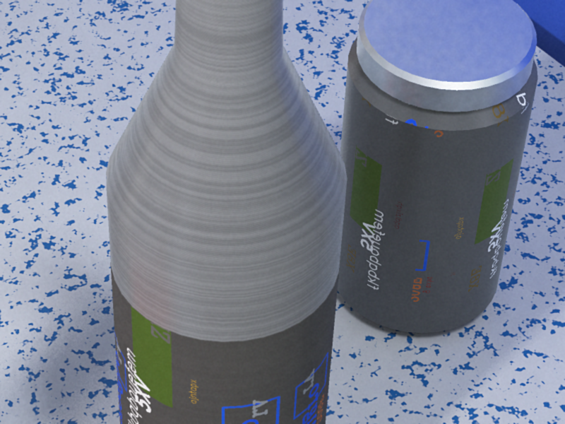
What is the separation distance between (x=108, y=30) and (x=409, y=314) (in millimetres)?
258

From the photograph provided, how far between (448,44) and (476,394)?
0.158 metres

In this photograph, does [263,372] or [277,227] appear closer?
[277,227]

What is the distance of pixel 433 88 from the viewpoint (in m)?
0.602

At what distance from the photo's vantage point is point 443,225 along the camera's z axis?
64.8cm

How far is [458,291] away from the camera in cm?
68.1

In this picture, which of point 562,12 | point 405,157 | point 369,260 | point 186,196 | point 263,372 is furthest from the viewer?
point 562,12

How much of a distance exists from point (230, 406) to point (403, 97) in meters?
0.152

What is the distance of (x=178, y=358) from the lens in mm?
511

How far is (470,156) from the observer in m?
0.623

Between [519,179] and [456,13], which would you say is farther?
[519,179]

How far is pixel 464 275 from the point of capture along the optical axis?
675 millimetres

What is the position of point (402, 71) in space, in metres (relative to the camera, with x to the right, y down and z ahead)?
(0.046, -0.053, 0.605)

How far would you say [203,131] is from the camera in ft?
1.511

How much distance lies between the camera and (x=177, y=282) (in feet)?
1.591

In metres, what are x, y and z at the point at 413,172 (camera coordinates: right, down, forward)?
(0.052, -0.016, 0.630)

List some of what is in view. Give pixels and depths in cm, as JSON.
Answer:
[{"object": "jar", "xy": [432, 157], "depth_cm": 62.2}]

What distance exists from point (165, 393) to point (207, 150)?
0.103 meters
